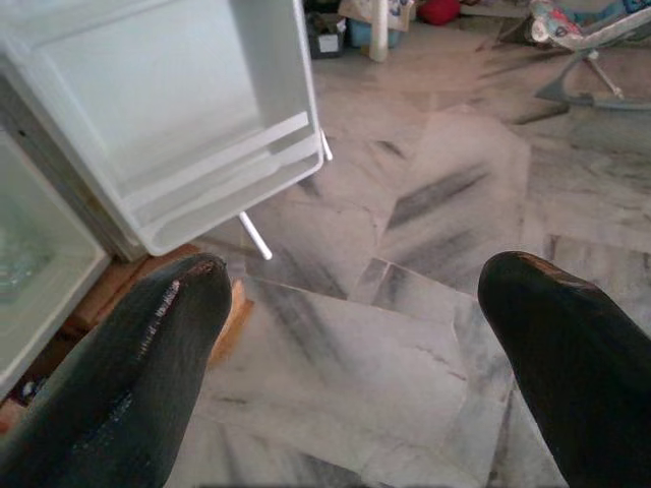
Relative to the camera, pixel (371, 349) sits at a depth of 87 centimeters.
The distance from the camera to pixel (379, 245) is 104 centimeters.
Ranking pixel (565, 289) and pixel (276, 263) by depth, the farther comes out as pixel (276, 263).
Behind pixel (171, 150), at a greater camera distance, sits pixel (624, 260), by 25 centimeters.
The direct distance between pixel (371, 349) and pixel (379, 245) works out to 27 centimeters.
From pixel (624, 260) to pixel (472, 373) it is 45 centimeters.
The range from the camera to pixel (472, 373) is 82 centimeters.
